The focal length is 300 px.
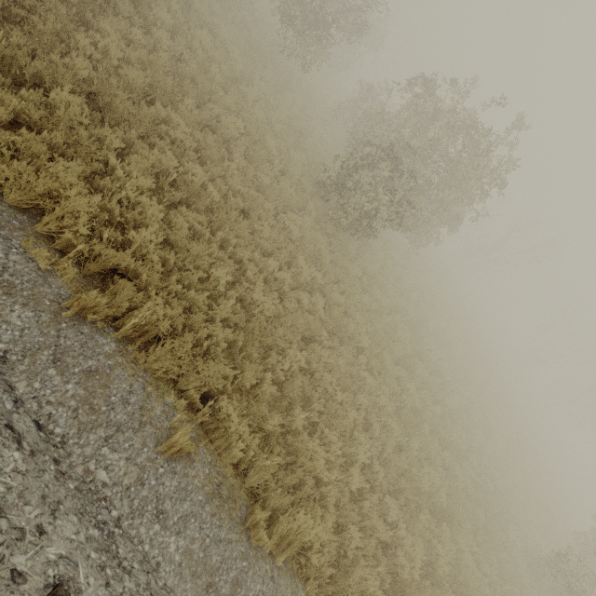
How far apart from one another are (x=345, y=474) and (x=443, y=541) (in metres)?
3.87

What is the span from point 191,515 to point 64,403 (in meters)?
1.91

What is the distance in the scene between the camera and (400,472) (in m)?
7.45

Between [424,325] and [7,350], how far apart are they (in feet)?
53.2

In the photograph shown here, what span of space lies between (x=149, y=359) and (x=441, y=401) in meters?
12.2

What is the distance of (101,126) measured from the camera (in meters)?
5.80

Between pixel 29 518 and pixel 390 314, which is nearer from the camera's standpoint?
pixel 29 518

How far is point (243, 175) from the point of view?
27.6ft

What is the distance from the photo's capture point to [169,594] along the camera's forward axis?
9.91 ft

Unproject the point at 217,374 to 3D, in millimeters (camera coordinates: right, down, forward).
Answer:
(-1264, 1205, 4676)

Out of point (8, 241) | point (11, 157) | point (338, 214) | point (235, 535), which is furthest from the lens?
point (338, 214)

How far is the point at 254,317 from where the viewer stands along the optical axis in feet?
18.8

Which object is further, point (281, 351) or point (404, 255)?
point (404, 255)

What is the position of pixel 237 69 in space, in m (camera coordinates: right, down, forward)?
(-2.35, -8.94, 11.65)

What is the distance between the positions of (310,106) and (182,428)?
19989mm

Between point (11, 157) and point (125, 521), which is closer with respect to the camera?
point (125, 521)

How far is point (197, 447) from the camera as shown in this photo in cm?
409

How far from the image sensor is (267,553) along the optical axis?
4070 mm

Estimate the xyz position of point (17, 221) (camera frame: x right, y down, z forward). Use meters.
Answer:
(-3.39, -0.93, 3.59)

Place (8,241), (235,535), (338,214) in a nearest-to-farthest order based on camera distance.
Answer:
1. (8,241)
2. (235,535)
3. (338,214)

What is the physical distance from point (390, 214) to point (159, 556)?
1055 cm

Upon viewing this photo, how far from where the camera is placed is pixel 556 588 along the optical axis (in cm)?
1067

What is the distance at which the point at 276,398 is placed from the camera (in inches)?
238
